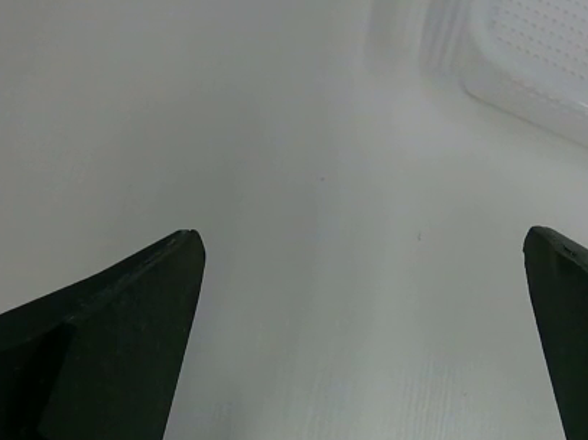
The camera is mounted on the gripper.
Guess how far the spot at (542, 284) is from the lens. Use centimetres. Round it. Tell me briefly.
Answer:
The distance between the lens and the spot at (542, 284) is 13cm.
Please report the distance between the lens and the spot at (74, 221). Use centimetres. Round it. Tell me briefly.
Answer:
The spot at (74, 221) sits 39cm from the camera.
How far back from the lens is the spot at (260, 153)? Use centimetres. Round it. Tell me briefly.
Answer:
The spot at (260, 153) lies at roughly 42cm from the camera.
